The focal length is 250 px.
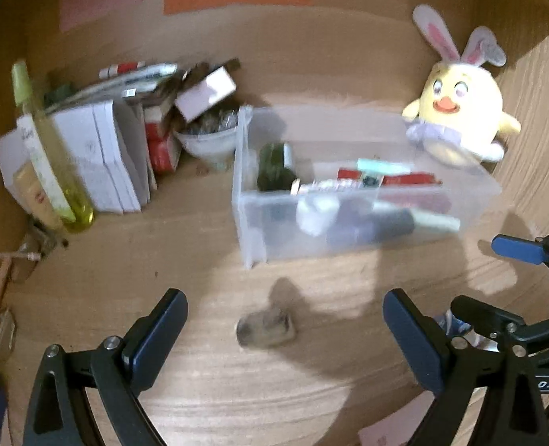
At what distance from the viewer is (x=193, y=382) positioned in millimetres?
136

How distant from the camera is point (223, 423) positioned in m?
0.117

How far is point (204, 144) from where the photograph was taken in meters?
0.274

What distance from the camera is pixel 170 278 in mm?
197

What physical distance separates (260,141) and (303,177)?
6.9cm

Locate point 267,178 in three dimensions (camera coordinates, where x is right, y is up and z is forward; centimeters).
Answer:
(-0.6, 4.2, 22.8)

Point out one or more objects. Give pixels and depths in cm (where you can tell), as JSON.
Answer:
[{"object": "clear plastic bin", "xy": [246, 220]}, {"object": "small grey eraser-like block", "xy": [266, 330], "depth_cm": 15.6}, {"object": "white bowl", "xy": [206, 144], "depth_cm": 27.5}, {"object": "green bottle", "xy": [272, 162], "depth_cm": 23.1}, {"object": "pink note", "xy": [390, 437]}, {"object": "yellow bunny-eared chick plush", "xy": [459, 103], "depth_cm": 24.3}]

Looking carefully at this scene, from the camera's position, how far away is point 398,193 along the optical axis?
0.159 metres

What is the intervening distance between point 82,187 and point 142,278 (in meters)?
0.149

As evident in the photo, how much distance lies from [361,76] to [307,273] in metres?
0.328

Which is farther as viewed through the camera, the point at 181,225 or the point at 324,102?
the point at 324,102

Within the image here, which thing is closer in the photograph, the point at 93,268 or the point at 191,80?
the point at 93,268

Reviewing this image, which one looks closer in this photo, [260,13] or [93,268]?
[93,268]

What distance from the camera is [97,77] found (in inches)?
9.72

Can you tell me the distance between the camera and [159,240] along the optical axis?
226mm

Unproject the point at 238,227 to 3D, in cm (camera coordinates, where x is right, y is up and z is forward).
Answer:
(-2.4, -0.3, 16.6)

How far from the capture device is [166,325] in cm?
8.5

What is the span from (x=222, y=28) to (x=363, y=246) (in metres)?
0.331
